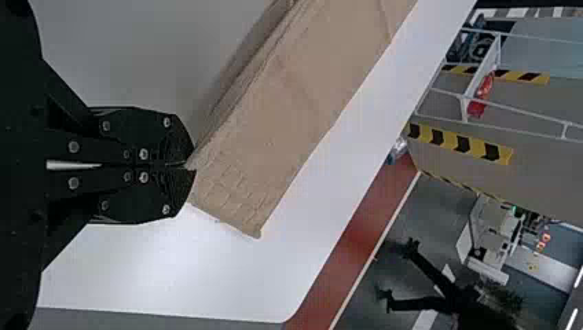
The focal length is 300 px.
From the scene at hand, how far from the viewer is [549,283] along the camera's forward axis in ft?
34.919

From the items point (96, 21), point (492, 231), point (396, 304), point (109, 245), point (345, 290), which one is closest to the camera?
point (96, 21)

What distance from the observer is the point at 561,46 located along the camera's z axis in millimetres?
2131

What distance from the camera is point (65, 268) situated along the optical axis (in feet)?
0.947

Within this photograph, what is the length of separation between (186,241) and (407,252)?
3936 mm

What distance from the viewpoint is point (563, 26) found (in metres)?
2.161

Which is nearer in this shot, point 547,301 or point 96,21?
point 96,21

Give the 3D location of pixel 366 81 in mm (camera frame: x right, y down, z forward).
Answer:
(123, -144, 523)

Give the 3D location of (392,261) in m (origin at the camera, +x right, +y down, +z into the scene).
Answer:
(1.147, 1.167, 3.535)

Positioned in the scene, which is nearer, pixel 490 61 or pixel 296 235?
pixel 296 235

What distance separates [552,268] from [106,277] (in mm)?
14562

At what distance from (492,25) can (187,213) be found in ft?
9.719

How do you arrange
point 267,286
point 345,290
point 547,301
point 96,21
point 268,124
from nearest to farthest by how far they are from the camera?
point 96,21, point 268,124, point 267,286, point 345,290, point 547,301

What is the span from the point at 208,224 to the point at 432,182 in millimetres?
3695

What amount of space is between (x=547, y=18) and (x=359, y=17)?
2689mm

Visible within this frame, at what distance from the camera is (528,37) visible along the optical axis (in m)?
2.227

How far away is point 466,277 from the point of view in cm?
858.3

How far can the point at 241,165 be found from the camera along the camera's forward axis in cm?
38.7

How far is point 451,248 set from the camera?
572.6cm

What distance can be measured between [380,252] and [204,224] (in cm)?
306.1

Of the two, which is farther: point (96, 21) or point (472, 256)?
point (472, 256)

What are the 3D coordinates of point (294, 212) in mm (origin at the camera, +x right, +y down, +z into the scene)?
(-2, 82, 503)

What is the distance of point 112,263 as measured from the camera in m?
0.317
